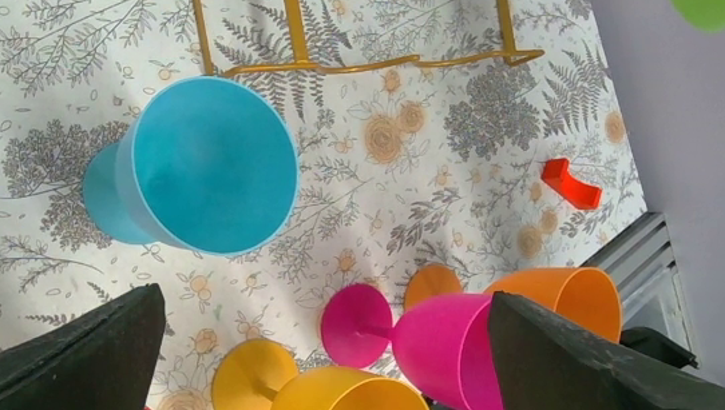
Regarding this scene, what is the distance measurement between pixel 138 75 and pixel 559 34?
1.611ft

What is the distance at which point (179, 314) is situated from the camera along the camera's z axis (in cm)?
41.7

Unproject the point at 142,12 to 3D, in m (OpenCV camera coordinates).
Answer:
(-0.160, -0.140, 0.416)

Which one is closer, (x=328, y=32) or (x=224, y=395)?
(x=224, y=395)

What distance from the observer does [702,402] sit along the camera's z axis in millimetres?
77

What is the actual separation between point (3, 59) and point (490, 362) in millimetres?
380

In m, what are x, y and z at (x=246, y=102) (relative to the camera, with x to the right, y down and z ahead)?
(-0.058, -0.051, 0.285)

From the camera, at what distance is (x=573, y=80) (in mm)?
699

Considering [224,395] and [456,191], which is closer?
[224,395]

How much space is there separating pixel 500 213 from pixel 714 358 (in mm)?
457

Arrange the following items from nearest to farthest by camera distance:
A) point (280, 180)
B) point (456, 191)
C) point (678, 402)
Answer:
point (678, 402)
point (280, 180)
point (456, 191)

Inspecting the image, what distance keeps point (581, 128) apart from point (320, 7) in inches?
14.46

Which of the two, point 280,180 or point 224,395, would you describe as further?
point 224,395

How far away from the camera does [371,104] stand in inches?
20.78

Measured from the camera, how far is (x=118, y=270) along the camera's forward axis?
39.4cm

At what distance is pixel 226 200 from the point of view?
0.32 metres

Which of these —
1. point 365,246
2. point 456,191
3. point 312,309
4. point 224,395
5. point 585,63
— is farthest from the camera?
point 585,63

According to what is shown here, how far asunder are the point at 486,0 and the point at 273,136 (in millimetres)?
414

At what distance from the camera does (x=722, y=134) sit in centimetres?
70.1

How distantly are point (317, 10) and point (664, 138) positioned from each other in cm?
49.9

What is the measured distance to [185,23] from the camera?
1.422 feet

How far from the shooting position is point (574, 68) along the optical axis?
70.2cm

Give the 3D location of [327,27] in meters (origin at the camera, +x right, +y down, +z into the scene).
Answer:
(-0.032, -0.154, 0.506)
